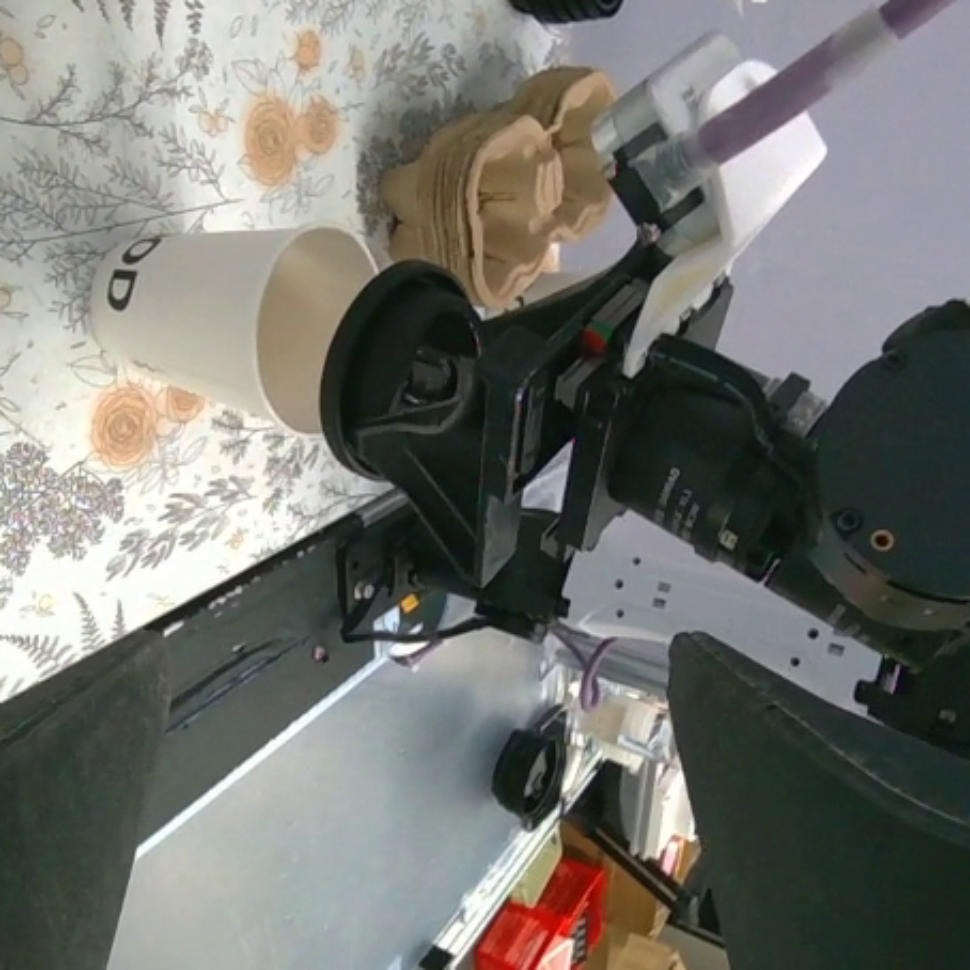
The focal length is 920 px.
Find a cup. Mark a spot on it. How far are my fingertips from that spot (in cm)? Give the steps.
Where the fingertips would meet: pixel (422, 638), depth ≈ 14.9 cm
Cup: pixel (221, 304), depth ≈ 35.4 cm
Forward = object depth − fingertip depth = 35.4 − 14.9 = 20.5 cm
Right of the fingertips ≈ -8.1 cm
Down from the fingertips ≈ -10.3 cm
Distance = √(forward² + right² + down²) = √(20.5² + (-8.1)² + (-10.3)²) = 24.3 cm
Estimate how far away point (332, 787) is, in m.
0.68
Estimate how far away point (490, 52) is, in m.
0.65
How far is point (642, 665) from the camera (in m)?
0.90
